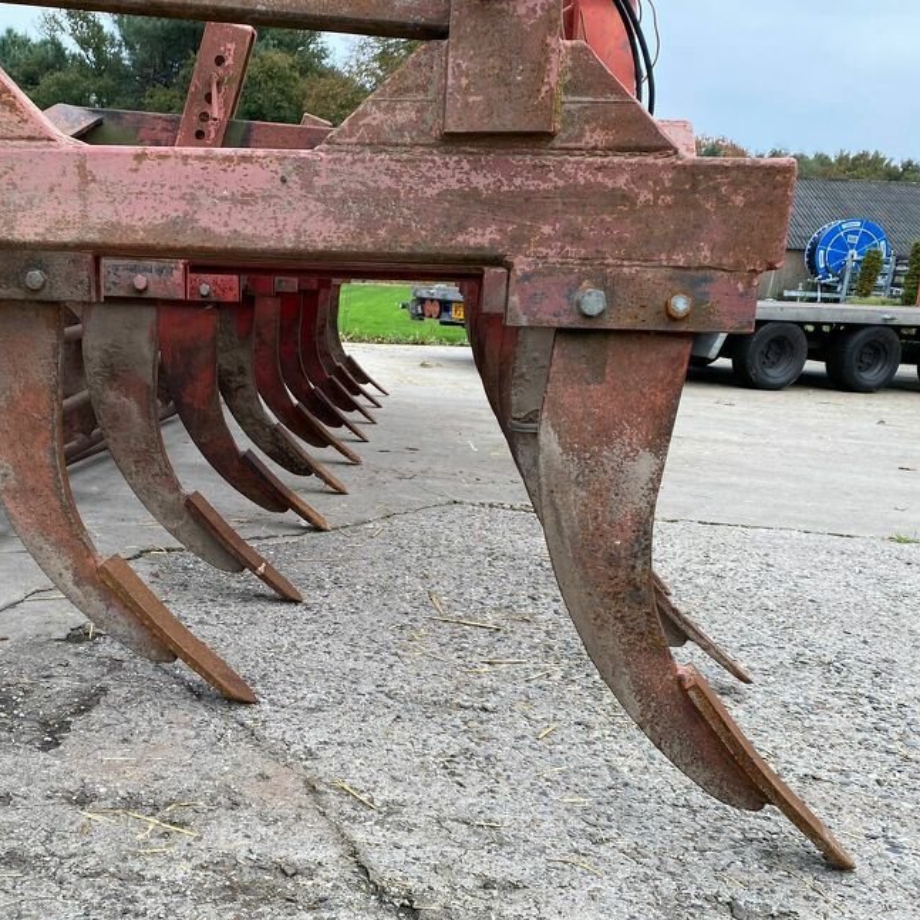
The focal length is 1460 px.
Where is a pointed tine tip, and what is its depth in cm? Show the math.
Position in the image: (762, 771)
Edge pixels: (680, 667), (848, 870)
Size in the image = √((848 − 680)² + (870 − 667)²) = 264 px
Real size ≈ 24.4 cm
Distance from the camera = focal length × real size / size in the image = 1460 × 24.4 / 264 = 134.9 cm
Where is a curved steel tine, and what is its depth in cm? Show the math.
Position in the image: (616, 551)
Edge pixels: (560, 332), (835, 865)
Size in the image = √((835 − 560)² + (865 − 332)²) = 600 px
Real size ≈ 54.4 cm
Distance from the camera = focal length × real size / size in the image = 1460 × 54.4 / 600 = 132.4 cm
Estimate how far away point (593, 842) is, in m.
1.419
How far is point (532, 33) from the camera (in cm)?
123.4
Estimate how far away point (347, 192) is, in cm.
127.5
